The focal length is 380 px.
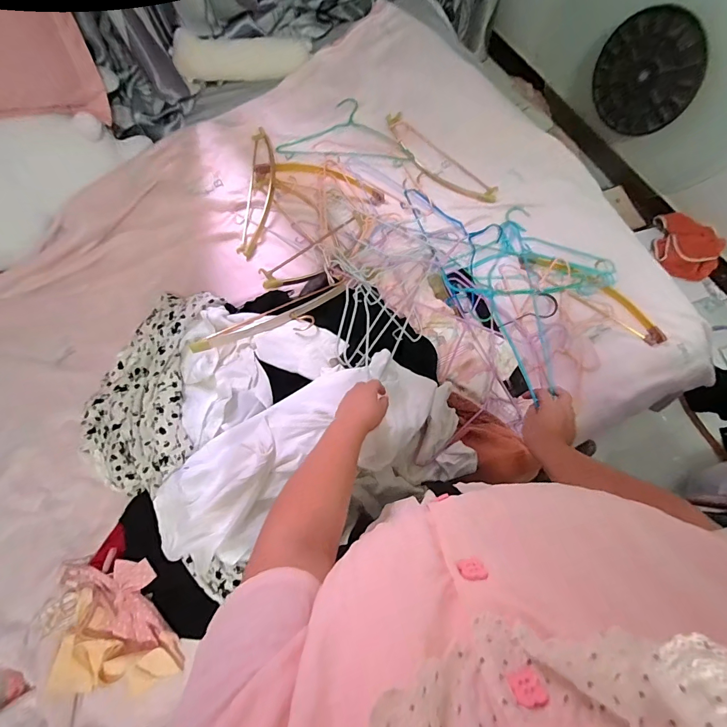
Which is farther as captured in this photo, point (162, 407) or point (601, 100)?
point (601, 100)

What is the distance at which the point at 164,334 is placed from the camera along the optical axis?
2.670 feet

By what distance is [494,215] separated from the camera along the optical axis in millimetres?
967

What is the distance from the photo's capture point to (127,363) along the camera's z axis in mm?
843

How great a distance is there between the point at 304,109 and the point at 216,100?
0.822 ft

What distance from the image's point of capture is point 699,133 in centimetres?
110.3

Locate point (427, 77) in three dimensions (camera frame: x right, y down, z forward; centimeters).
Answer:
(16.6, -74.6, 100.0)

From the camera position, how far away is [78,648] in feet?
2.410

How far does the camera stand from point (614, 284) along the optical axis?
88.9cm

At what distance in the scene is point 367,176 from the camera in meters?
1.010

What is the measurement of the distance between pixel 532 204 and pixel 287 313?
2.174ft

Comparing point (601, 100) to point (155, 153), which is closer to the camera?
point (155, 153)

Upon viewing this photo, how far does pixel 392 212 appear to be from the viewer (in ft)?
3.238

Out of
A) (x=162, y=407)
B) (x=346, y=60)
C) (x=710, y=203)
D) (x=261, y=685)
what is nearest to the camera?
(x=261, y=685)

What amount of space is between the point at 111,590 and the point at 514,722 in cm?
90.7

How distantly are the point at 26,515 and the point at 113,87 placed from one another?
1.059 metres

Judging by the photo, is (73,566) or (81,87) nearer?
(73,566)

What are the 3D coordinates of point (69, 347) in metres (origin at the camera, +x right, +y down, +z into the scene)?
(-0.725, -0.039, 0.946)

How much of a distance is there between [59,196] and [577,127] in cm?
166.7

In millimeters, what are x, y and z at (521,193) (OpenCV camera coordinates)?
(396, -427, 961)

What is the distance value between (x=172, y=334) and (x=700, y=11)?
1508 mm

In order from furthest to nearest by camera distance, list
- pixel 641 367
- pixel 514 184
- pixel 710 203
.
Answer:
pixel 710 203
pixel 514 184
pixel 641 367

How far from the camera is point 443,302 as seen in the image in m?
0.917
